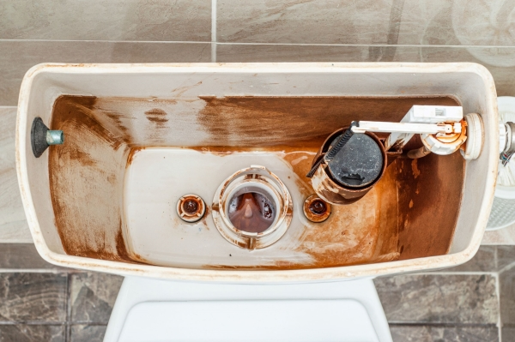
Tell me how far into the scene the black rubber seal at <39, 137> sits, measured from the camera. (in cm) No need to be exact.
48cm from the camera.
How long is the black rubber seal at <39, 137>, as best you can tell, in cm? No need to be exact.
Somewhere around 3cm.
